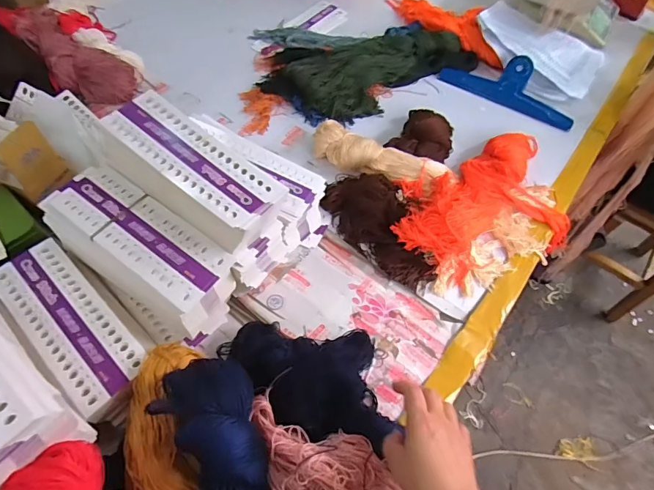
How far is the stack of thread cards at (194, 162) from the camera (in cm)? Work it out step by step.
Edge pixels: (110, 113), (267, 227)
Physical size ≈ 25.1 cm
Size in pixels = √((267 - 110)² + (227 - 113)²) = 194 px
Focal length ≈ 410 px
Distance from the camera = focal length · physical size / size in pixels = 410 · 25.1 / 194 = 53.0 cm
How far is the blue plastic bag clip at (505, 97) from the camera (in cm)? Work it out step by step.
Edge pixels: (442, 69), (573, 123)
Physical size ≈ 31.1 cm
Size in pixels = √((573 - 442)² + (123 - 69)²) = 142 px
Distance from the camera = focal length · physical size / size in pixels = 410 · 31.1 / 142 = 89.8 cm
